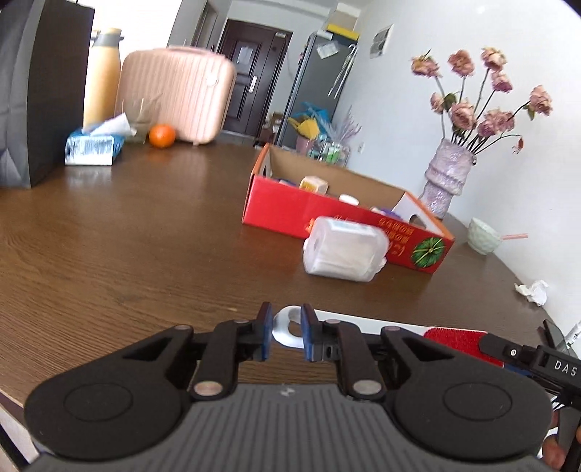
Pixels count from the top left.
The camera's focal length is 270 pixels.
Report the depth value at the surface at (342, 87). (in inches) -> Depth: 107.8 in.
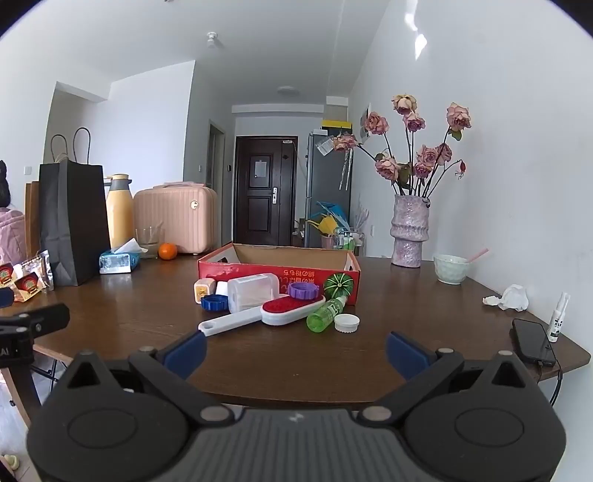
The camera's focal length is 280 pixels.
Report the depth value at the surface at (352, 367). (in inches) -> Depth: 12.6 in.
